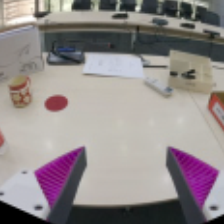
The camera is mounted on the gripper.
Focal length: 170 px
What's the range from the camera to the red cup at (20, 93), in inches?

Its depth is about 21.2 inches.

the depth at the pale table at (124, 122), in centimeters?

55.3 centimeters from the camera.

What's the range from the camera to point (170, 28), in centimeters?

175.9 centimeters from the camera.

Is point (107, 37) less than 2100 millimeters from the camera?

no

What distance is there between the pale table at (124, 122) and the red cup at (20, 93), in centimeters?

My estimate is 38.1 centimeters.

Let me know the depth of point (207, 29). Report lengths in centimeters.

Looks like 183.1 centimeters.

